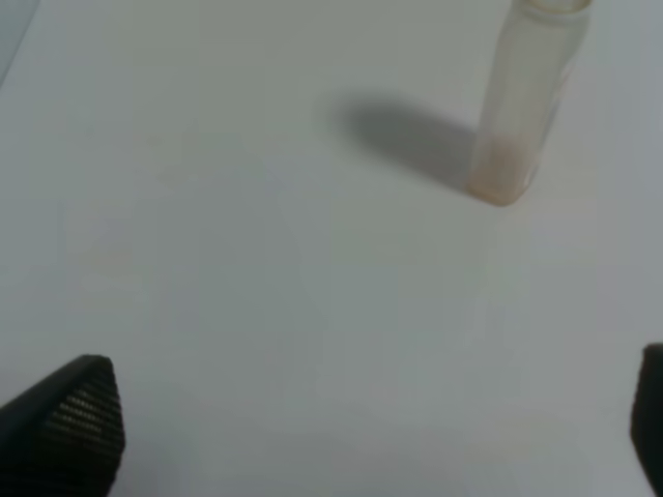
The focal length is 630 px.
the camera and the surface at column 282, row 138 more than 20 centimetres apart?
yes
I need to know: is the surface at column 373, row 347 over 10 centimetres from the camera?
yes
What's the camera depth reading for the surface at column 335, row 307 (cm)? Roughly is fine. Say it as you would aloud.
thirty-five centimetres
